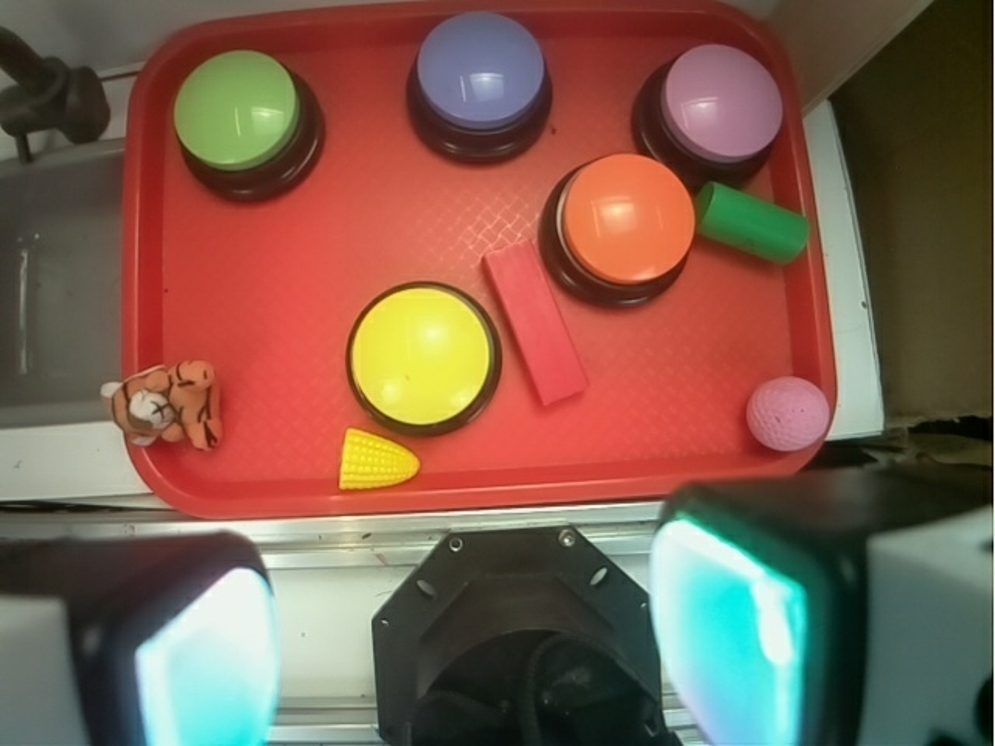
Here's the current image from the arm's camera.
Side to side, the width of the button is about 72 millimetres.
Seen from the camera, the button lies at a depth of 262 millimetres.
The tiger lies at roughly 261 millimetres from the camera.
